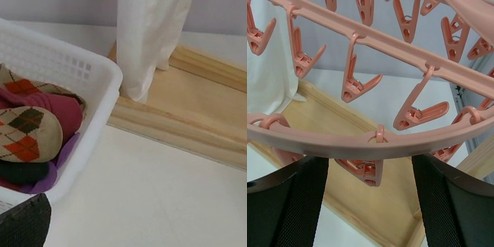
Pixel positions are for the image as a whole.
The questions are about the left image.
The basket located at [2, 40] appears at a camera distance of 0.52 metres.
The distance from the camera to pixel [139, 146] is 0.55 metres.
The camera is separated from pixel [189, 100] by 0.65 metres.
From the viewpoint, pixel [19, 12] is farther than pixel [67, 212] by approximately 0.30 metres.
In this image, the depth of pixel [229, 113] is roughly 0.65 metres.
